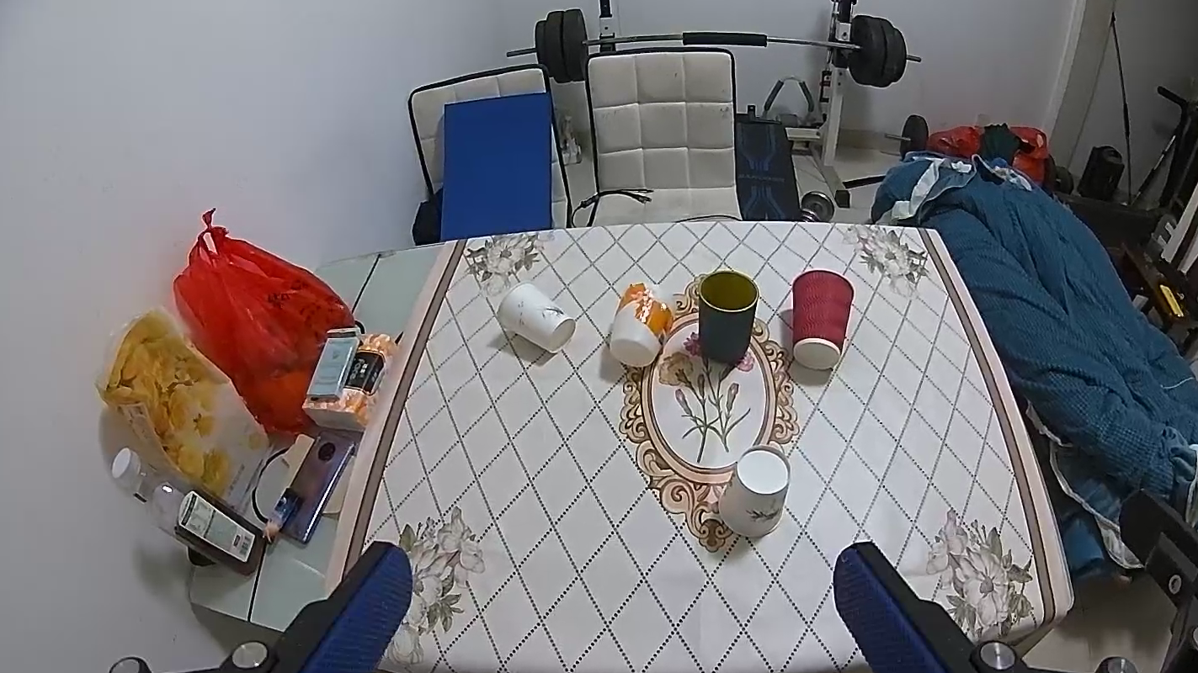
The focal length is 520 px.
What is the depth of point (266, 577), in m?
0.534
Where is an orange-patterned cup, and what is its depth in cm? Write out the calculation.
Pixel: (641, 321)
Endpoints: (627, 364), (653, 287)
Span in pixels = √((653 − 627)² + (364 − 287)²) = 81 px
Real span ≈ 10.4 cm
Distance = focal length × real span ÷ span in pixels = 520 × 10.4 ÷ 81 = 66.8 cm
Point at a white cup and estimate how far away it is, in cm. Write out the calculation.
Pixel: (529, 314)
Endpoints: (505, 296), (563, 344)
Span in pixels = √((563 − 505)² + (344 − 296)²) = 75 px
Real span ≈ 10.4 cm
Distance = focal length × real span ÷ span in pixels = 520 × 10.4 ÷ 75 = 72.1 cm
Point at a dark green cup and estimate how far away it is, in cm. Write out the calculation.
Pixel: (726, 291)
Endpoints: (728, 271), (728, 363)
Span in pixels = 363 − 271 = 92 px
Real span ≈ 11.7 cm
Distance = focal length × real span ÷ span in pixels = 520 × 11.7 ÷ 92 = 66.1 cm
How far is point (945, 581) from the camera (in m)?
0.463
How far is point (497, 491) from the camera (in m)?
0.585
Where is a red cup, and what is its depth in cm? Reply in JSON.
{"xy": [824, 294], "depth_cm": 62.2}
